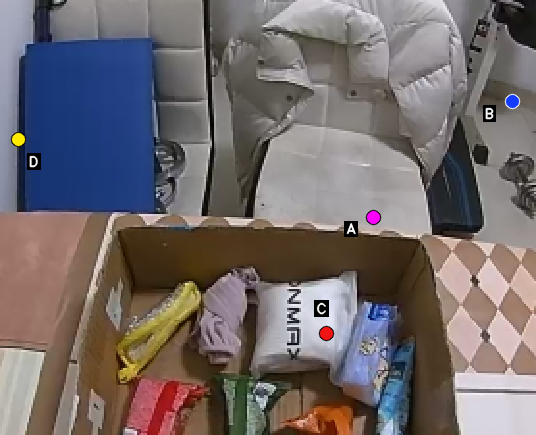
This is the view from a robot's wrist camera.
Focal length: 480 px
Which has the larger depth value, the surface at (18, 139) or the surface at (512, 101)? The surface at (512, 101)
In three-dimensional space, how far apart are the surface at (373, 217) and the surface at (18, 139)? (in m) 0.837 metres
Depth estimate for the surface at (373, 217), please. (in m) 1.086 metres
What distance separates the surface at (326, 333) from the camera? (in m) 0.478 metres
